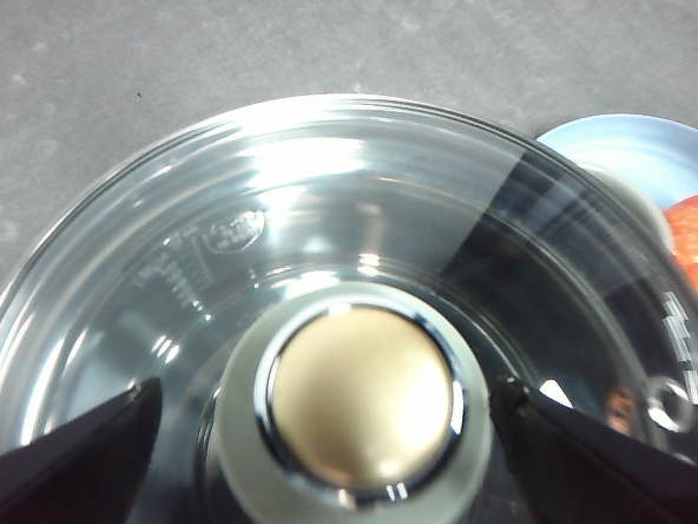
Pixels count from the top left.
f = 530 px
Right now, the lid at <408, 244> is 9 cm from the gripper tips.
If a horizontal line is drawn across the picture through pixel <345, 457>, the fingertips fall above it.
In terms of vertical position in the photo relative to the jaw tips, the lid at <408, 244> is further up.
